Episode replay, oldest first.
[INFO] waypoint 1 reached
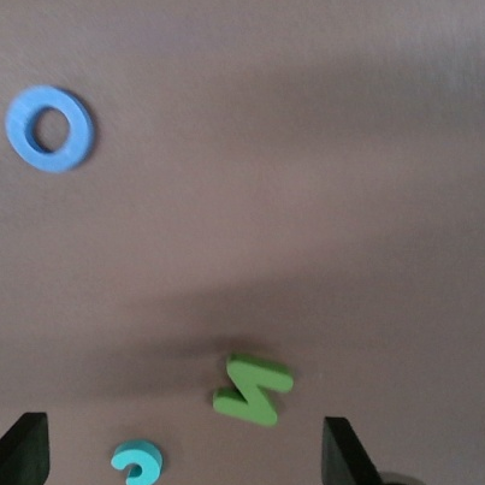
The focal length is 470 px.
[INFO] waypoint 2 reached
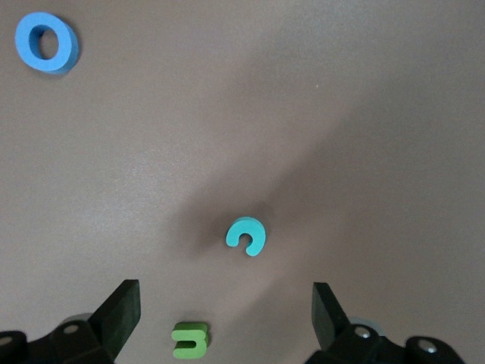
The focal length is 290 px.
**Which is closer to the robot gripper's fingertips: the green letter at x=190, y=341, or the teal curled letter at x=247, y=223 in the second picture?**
the teal curled letter

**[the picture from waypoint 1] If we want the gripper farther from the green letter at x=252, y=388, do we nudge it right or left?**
left

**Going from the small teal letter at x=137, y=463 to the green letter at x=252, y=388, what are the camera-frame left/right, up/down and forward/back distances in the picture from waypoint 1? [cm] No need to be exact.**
6 centimetres right, then 4 centimetres up, then 2 centimetres back

